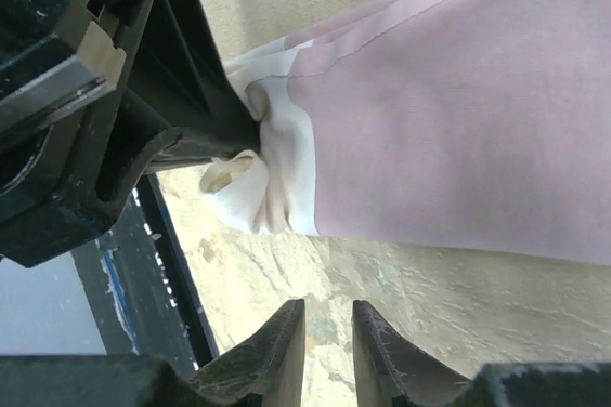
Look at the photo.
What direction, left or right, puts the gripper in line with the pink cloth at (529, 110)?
right
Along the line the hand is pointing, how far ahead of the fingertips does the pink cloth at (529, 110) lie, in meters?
0.029m
